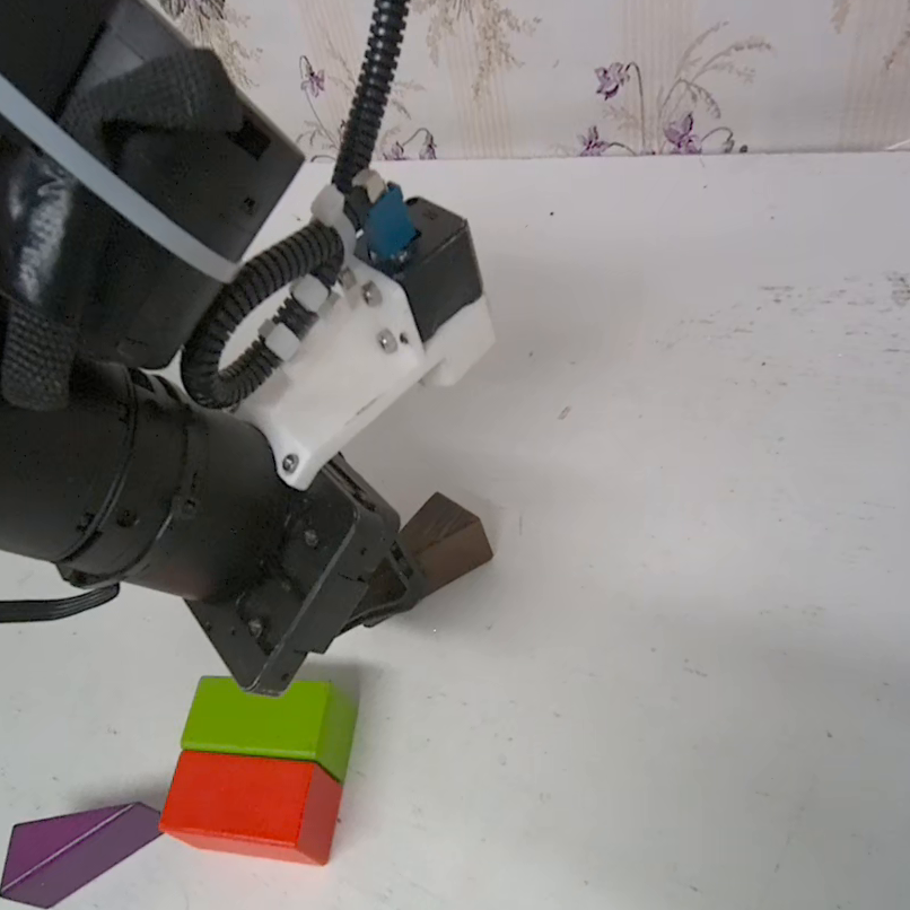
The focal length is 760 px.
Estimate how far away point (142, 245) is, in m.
0.167
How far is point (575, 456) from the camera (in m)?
0.355
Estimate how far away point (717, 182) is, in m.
0.424
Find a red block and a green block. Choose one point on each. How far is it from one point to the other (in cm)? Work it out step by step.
Red block: pixel (259, 807), depth ~ 27.8 cm
Green block: pixel (236, 723), depth ~ 30.0 cm
Offset in the image plane ~ 2.8 cm
Depth offset = 30.0 - 27.8 = 2.2 cm
Straight-line distance = sqrt(offset in the image plane**2 + depth offset**2) = sqrt(2.8**2 + 2.2**2) = 3.6 cm
